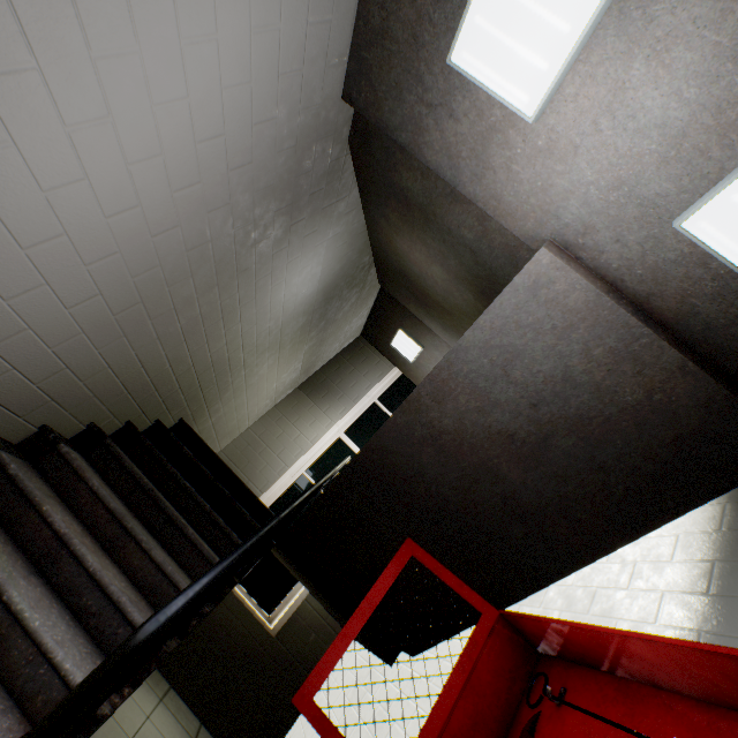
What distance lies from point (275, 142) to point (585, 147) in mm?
1583

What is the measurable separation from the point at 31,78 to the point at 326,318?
3.74 m

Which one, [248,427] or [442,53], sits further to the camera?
[248,427]

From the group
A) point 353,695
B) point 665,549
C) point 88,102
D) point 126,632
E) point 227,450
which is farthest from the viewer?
point 227,450

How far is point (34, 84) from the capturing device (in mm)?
1170

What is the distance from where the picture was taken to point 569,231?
73.3 inches

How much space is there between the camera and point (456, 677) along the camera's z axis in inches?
74.3

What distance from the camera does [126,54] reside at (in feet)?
4.25

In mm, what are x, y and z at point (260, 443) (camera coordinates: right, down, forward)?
(-1624, 1109, 5500)

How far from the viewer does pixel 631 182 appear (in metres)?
1.59

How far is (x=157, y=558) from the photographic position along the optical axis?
209 centimetres

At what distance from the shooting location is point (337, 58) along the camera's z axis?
2.01 meters

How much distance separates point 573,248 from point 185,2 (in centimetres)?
193

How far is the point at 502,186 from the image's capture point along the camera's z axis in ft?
6.37

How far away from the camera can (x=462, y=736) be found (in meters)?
1.79

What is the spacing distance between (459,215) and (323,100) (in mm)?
1045

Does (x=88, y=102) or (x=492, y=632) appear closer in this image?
(x=88, y=102)

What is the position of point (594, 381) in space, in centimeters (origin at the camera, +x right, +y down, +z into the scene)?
(120, 6, 197)

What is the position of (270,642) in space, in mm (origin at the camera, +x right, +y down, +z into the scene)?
(-1188, 3299, 4445)

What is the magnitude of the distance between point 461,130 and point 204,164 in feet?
4.33

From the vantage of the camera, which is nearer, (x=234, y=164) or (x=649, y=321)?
(x=649, y=321)

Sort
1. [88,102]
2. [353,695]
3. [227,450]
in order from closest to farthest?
[88,102]
[353,695]
[227,450]

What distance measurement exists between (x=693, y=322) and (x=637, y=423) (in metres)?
0.56
